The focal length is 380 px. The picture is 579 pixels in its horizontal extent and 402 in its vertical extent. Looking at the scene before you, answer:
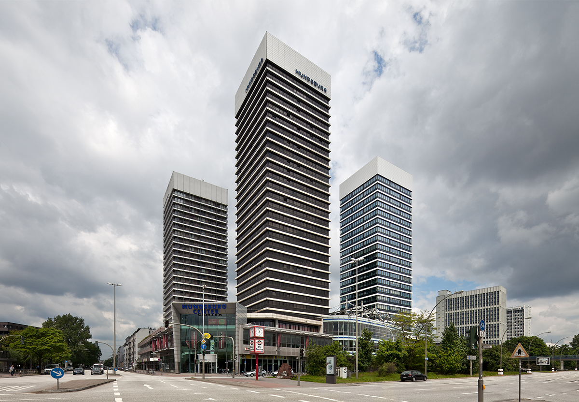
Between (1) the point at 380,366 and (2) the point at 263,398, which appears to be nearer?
(2) the point at 263,398

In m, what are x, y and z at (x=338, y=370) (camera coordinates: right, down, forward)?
(6.16, 21.33, 48.00)

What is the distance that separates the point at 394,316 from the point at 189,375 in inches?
1514

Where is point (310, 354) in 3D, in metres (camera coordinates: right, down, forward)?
(2.76, 20.21, 50.19)

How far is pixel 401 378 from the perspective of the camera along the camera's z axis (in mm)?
44906

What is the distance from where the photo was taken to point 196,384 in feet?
113

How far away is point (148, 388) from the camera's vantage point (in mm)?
27531

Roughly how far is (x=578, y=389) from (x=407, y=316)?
33693 millimetres

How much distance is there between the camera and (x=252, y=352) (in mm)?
49625

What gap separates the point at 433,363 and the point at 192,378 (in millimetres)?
36912

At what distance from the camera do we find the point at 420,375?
152 feet

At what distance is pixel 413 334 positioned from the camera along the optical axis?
215ft

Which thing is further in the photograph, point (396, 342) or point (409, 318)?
point (409, 318)

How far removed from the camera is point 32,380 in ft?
141

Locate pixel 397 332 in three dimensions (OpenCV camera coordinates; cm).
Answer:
(2064, 2508, 7306)

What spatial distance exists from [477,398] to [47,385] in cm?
3318

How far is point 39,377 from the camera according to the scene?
5606 centimetres

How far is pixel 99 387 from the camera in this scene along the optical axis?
30.1 meters

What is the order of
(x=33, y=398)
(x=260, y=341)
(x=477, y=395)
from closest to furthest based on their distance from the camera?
(x=33, y=398), (x=477, y=395), (x=260, y=341)

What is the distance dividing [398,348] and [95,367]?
59.4 m

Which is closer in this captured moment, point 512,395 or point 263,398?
point 263,398

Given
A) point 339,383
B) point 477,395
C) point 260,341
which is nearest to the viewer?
point 477,395

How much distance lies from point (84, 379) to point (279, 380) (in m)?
21.1
